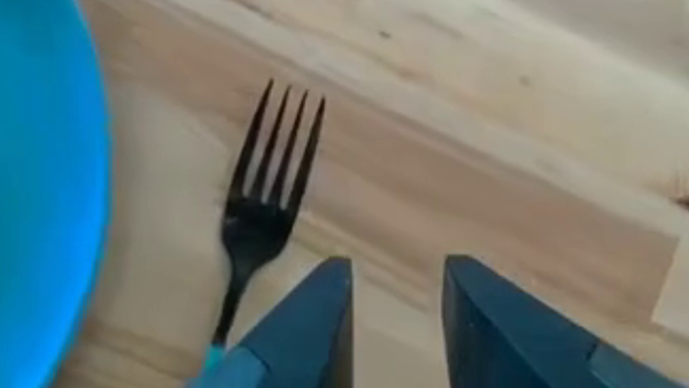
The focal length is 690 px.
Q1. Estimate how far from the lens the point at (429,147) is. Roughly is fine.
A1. In this image, the depth of the point at (429,147) is roughly 26 cm.

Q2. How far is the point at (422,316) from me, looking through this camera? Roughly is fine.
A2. The photo places the point at (422,316) at a depth of 26 cm.

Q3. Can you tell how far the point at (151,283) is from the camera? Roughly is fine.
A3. The estimated depth of the point at (151,283) from the camera is 25 cm.

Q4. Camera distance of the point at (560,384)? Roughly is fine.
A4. In this image, the depth of the point at (560,384) is roughly 7 cm.

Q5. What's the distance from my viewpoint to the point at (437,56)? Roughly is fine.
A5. The photo places the point at (437,56) at a depth of 27 cm.

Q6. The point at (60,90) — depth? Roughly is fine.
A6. Measured from the camera, the point at (60,90) is 24 cm away.

